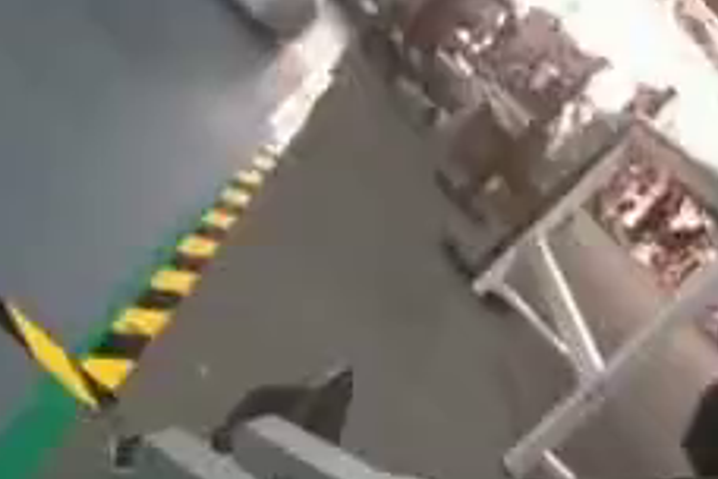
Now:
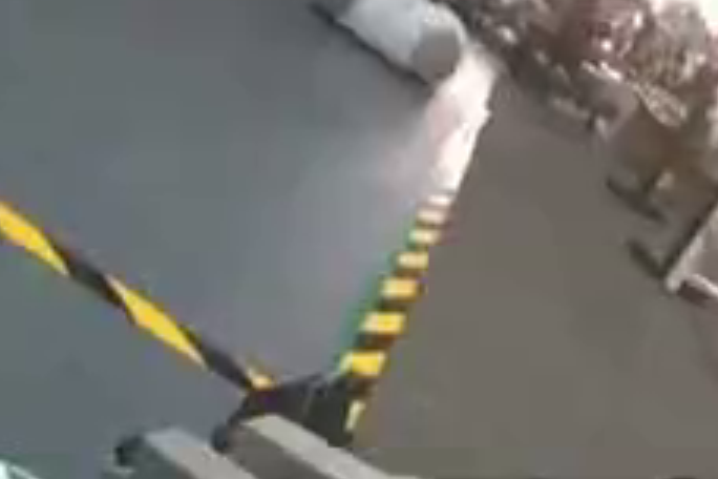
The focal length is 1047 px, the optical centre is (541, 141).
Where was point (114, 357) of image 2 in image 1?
out of view
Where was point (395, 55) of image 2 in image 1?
[247, 3]
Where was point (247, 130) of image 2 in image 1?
[68, 51]
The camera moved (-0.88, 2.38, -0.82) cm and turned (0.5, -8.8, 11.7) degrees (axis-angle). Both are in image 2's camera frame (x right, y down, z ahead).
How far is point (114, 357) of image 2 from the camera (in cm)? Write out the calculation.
Same point in image 1: out of view, so can't triangulate
Estimated depth ≈ 112.2 cm
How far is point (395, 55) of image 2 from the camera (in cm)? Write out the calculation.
Same point in image 1: (247, 3)
Lens distortion: small
Corrected for the turn = (247, 3) rotated by (-0.5, 8.8, -11.7) degrees = (394, 61)
Parallax in y = 61 - 55 = 6 px, too small to triangulate
Estimated depth ≈ 405.1 cm
